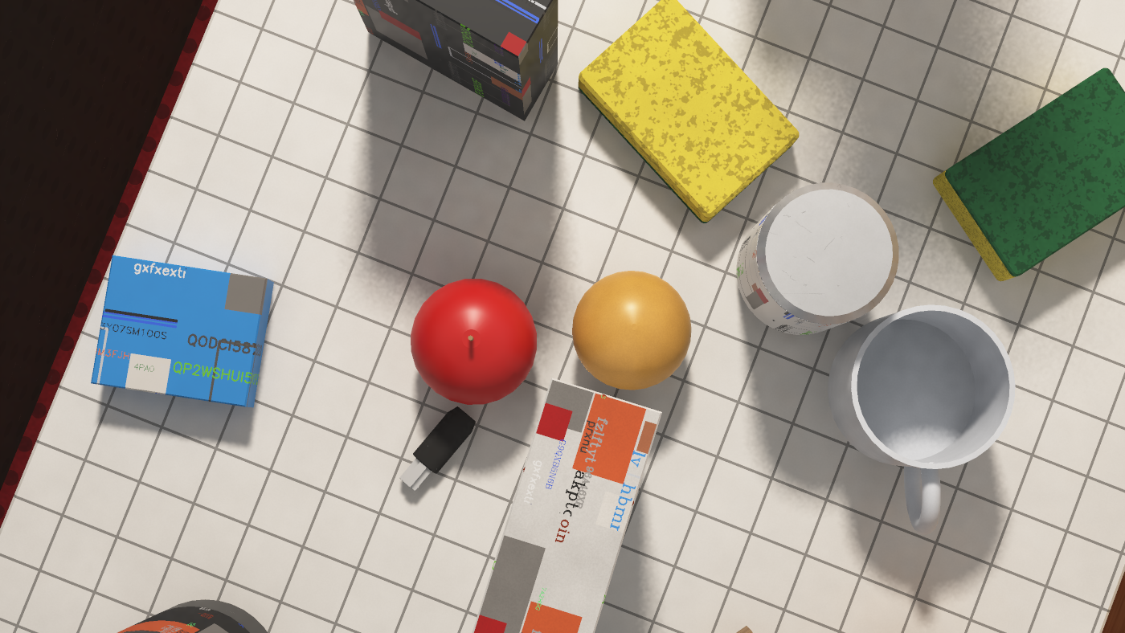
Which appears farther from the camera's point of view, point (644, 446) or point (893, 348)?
point (893, 348)

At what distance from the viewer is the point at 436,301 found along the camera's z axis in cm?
96.3

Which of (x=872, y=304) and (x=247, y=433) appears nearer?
(x=872, y=304)

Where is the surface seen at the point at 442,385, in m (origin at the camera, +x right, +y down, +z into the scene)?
(-0.066, 0.038, 0.962)

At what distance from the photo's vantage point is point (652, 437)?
0.797 metres

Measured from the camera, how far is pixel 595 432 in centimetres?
79.7

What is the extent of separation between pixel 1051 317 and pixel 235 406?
18.65 inches

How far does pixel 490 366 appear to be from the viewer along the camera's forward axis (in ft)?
3.125

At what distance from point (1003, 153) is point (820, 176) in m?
0.104

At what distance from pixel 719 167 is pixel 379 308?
0.211 meters

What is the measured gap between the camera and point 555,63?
3.324 ft

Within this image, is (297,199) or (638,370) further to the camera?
(297,199)

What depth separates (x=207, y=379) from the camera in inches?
38.79

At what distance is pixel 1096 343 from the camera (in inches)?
40.02

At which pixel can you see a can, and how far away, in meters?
[818,259], 0.908 meters

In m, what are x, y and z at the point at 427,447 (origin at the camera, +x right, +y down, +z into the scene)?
(-0.077, 0.074, 0.998)

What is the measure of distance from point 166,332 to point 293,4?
0.206 m

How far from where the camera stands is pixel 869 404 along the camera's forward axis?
101.0 cm

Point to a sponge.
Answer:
(687, 108)
